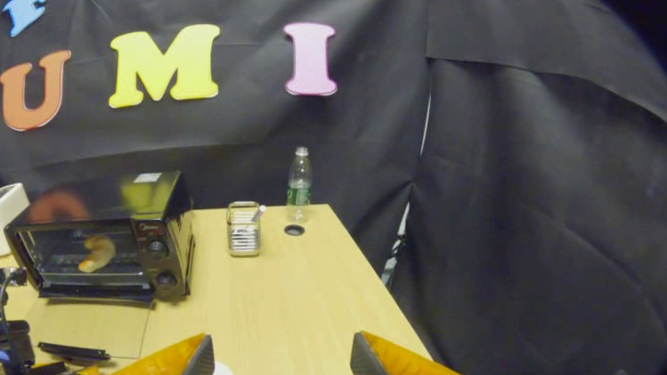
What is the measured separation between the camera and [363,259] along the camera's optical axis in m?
0.619

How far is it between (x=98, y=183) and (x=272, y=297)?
45.7 centimetres

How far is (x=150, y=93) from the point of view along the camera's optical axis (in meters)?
0.707

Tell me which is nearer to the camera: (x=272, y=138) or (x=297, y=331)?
(x=297, y=331)

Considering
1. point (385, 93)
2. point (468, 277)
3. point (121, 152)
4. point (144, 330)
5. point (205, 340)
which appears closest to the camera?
point (205, 340)

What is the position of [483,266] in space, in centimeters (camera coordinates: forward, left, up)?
(81.3, -50.5, -26.4)

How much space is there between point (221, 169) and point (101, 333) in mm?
656

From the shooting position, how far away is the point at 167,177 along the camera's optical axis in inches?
20.02

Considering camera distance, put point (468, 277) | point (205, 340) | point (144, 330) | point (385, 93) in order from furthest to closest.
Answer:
point (385, 93), point (468, 277), point (144, 330), point (205, 340)

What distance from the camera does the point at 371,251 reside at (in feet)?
3.920

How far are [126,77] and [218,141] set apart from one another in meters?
0.399

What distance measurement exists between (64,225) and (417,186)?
1.117m

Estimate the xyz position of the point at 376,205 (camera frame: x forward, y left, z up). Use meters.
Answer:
(1.109, -0.168, -0.075)

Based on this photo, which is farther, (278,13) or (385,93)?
(385,93)

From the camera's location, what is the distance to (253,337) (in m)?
0.372

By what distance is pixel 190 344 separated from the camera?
105 millimetres

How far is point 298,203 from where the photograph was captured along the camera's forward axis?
2.465 feet

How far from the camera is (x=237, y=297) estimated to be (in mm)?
453

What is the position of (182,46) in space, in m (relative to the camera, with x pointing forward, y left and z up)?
(0.700, 0.429, 0.522)

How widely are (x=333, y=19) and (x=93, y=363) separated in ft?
3.868

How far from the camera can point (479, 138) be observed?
847mm

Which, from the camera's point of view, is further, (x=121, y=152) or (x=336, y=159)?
(x=336, y=159)

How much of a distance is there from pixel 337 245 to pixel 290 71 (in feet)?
2.029
